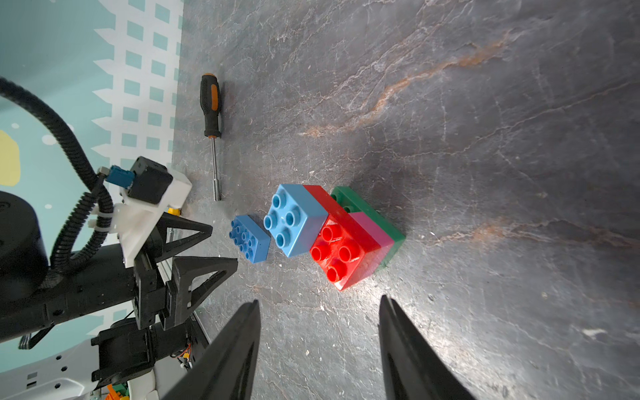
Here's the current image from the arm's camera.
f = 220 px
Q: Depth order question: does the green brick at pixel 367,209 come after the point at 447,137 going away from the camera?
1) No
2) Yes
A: 2)
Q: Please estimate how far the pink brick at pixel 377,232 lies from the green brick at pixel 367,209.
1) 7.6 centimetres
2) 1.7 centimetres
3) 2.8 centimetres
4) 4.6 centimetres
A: 3)
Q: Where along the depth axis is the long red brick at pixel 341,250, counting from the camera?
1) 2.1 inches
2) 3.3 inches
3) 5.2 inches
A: 3)
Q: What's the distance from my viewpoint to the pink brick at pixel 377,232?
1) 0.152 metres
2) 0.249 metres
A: 1)
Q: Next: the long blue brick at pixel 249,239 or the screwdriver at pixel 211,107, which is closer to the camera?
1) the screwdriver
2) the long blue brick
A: 2)
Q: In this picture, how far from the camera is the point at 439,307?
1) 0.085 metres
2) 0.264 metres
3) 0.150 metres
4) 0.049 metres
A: 3)
